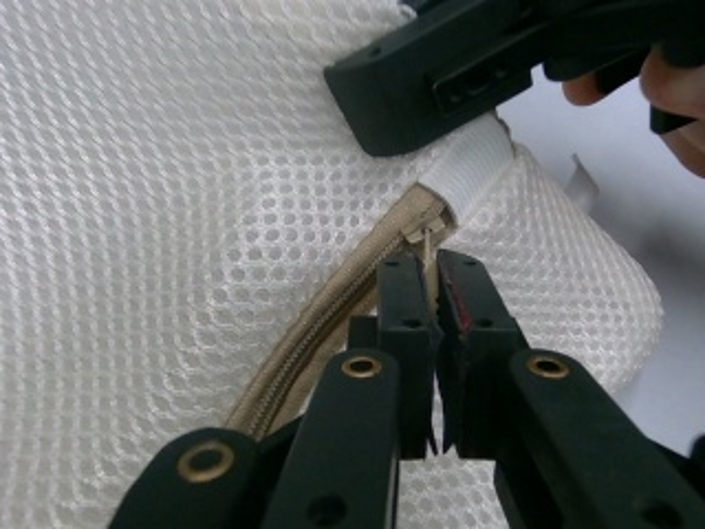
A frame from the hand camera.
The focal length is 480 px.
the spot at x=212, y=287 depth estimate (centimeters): 13.2
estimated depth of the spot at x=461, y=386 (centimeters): 7.6
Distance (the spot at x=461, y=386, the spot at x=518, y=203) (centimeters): 9.8
